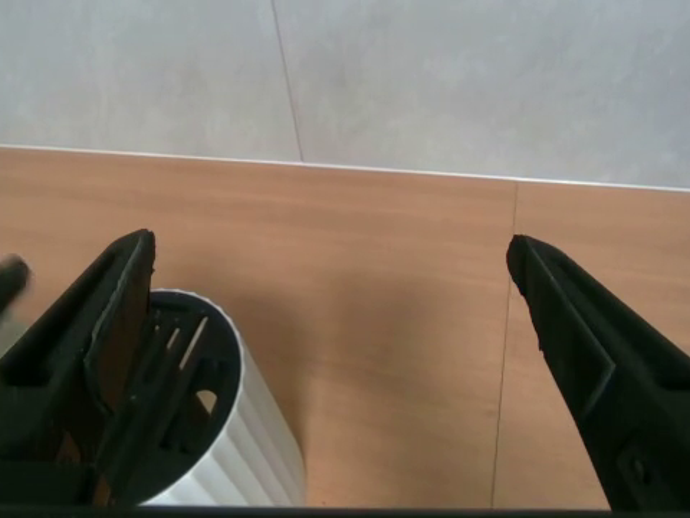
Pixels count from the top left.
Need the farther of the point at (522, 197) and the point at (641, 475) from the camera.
The point at (522, 197) is further away.

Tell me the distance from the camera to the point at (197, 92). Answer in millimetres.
Its depth is about 690 mm.

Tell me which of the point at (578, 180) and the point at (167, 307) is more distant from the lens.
Probably the point at (578, 180).

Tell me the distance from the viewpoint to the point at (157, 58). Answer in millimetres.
About 666 mm.

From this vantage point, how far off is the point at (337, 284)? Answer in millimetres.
Looks like 584 mm.

